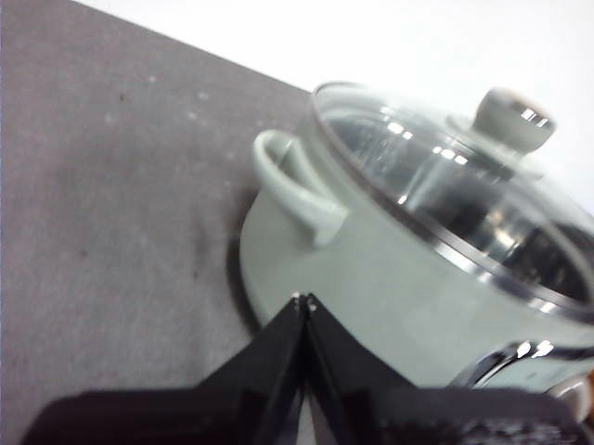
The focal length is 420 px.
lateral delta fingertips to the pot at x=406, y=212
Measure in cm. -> Estimate: 4.8 centimeters right.
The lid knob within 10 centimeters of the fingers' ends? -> No
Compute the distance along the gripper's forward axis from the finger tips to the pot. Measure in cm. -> 7.0 centimeters more.
